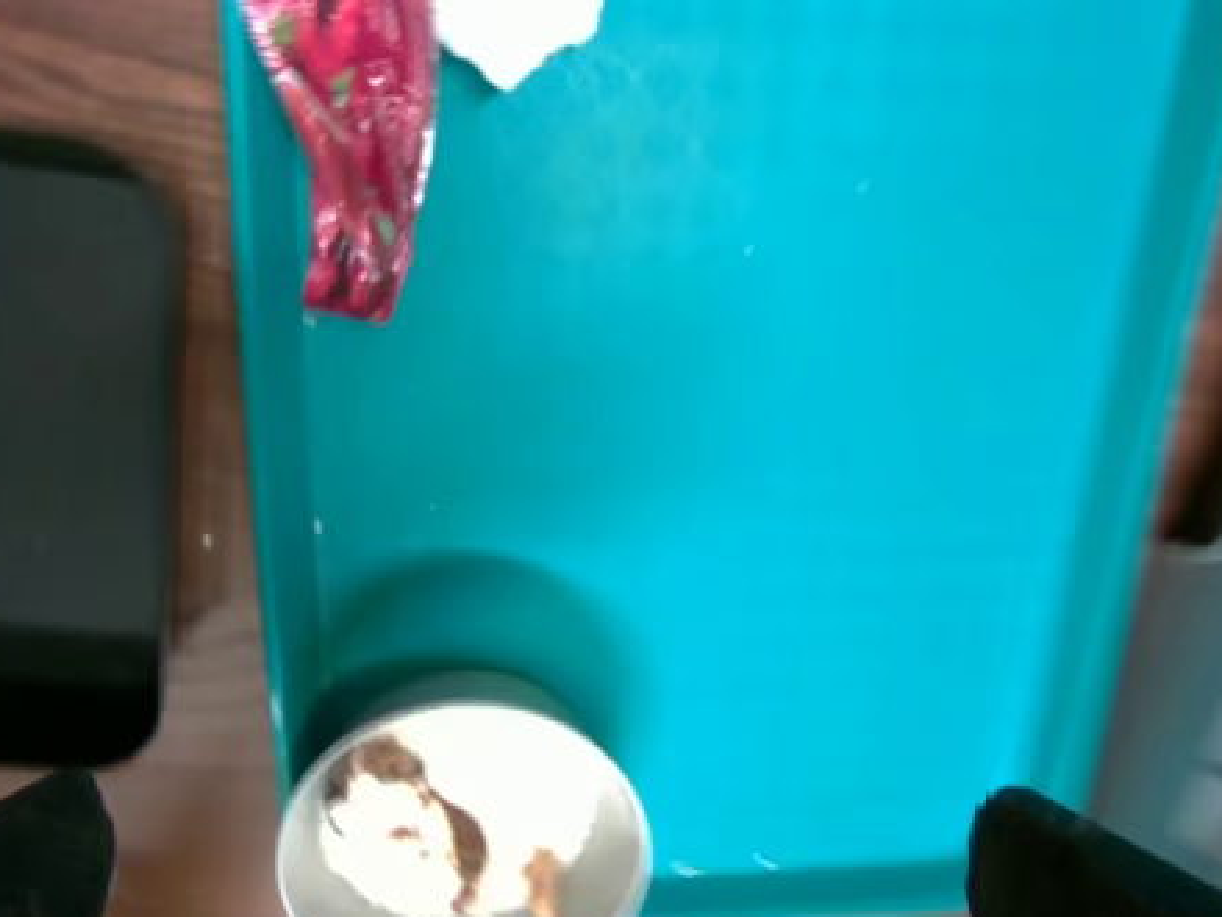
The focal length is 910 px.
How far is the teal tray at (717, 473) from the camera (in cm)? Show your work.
True span ≈ 30.6 cm
Edges: (251, 464), (1159, 464)
Span in pixels = 1159 - 251 = 908 px
Distance = focal length * true span / span in pixels = 910 * 30.6 / 908 = 30.7 cm
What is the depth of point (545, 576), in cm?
31.6
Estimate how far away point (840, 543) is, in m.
0.323
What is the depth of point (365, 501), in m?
0.301
